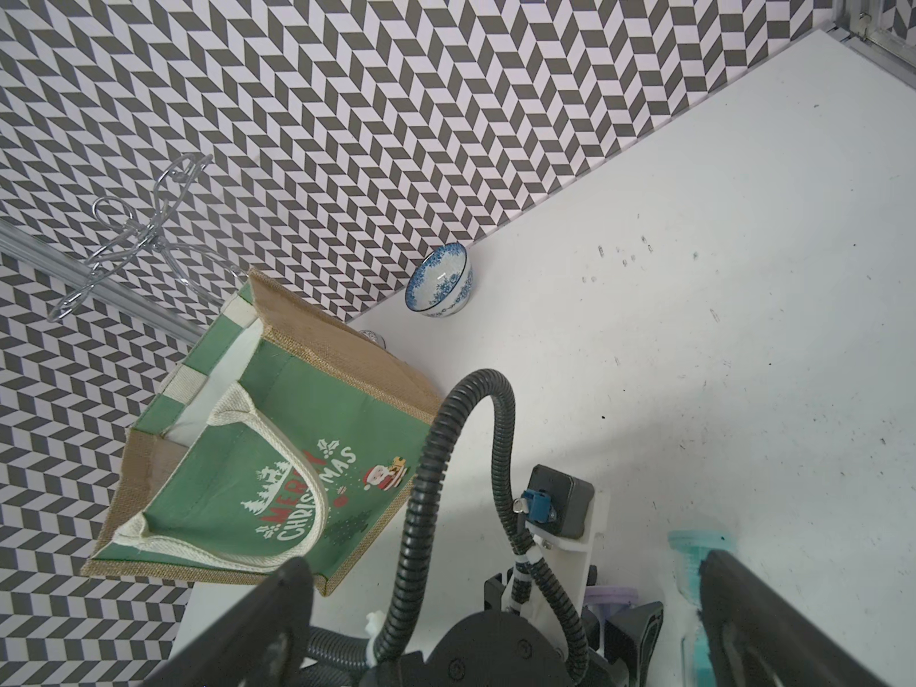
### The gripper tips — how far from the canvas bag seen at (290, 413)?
around 12.5 in

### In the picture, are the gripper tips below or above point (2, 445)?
below

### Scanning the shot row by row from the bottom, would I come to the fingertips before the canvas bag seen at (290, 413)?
yes

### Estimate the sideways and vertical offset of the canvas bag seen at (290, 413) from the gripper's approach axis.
left: 7.2 in, then down: 4.5 in

